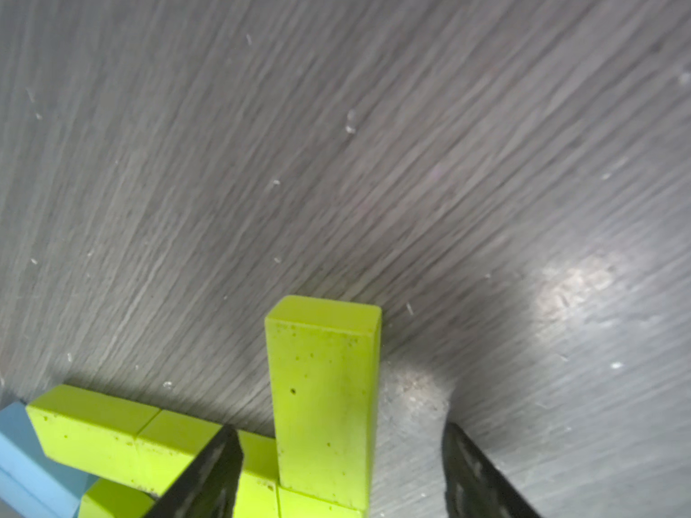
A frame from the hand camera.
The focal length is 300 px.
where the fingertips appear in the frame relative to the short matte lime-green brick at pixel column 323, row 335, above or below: below
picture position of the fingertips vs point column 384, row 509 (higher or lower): higher
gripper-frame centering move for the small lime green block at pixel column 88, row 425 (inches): left by 4 / down by 1
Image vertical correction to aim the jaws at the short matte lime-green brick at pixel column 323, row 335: up
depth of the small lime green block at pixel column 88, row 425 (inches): 5
